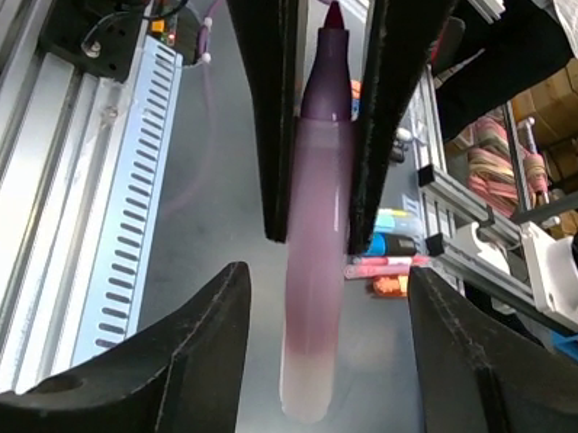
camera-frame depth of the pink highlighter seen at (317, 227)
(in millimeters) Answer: 128 millimeters.
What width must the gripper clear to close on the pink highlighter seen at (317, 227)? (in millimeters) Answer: 14 millimeters.
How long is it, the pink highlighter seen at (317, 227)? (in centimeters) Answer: 10.2 centimeters.
